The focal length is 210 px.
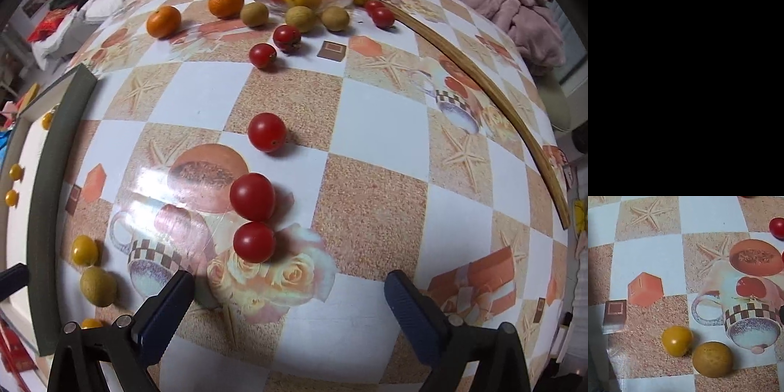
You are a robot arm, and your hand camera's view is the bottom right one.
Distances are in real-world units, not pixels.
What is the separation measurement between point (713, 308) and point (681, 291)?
0.097ft

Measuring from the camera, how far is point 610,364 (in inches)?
6.03

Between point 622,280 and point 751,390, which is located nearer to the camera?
point 751,390

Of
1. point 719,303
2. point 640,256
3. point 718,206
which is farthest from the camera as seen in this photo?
point 718,206

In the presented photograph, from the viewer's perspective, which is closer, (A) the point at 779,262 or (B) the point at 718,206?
(A) the point at 779,262

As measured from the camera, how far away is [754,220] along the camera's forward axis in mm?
210

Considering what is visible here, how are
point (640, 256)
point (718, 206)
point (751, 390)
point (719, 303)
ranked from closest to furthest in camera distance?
point (751, 390) < point (719, 303) < point (640, 256) < point (718, 206)

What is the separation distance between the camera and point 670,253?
0.192 metres

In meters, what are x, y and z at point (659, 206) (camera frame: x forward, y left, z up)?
(0.220, 0.030, 0.098)

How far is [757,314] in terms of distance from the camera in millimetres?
167

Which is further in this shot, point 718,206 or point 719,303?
point 718,206

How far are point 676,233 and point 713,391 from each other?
5.74 inches

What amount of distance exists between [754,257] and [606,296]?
0.450 feet

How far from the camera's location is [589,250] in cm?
19.8

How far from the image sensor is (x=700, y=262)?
18.7 cm

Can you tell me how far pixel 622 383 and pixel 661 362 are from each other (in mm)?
35

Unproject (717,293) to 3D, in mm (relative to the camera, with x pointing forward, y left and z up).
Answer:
(175, -26, 0)

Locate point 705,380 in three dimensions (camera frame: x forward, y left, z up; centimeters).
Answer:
(14.7, -1.4, -6.4)

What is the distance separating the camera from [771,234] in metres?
0.203

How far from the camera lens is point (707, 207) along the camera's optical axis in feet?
0.712

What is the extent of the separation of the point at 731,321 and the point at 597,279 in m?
0.124

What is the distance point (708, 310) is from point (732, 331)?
0.026 meters

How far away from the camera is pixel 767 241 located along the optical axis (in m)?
0.198
